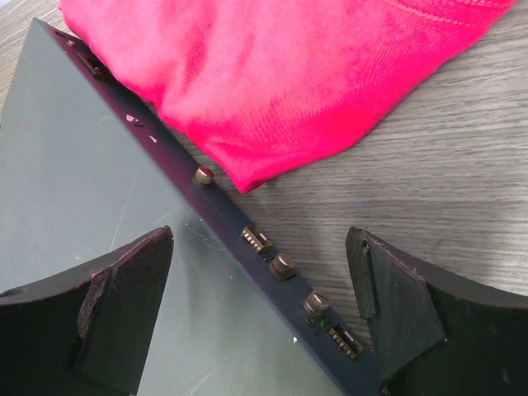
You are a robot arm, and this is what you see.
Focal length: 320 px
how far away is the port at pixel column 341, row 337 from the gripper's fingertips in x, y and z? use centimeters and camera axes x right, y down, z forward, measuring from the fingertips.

(3.7, 4.4, -0.7)

